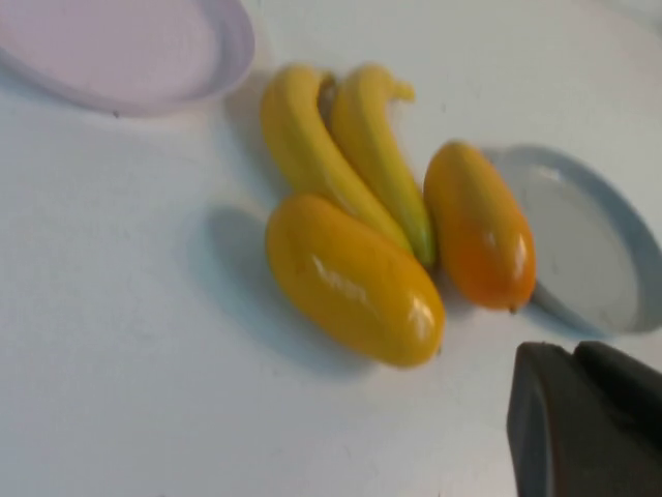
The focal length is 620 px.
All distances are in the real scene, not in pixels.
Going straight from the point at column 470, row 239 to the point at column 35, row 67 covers 10.6 in.
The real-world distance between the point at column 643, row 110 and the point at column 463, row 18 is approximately 9.8 in.
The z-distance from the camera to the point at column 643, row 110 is 28.6 in.
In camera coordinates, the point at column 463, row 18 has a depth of 25.6 in.
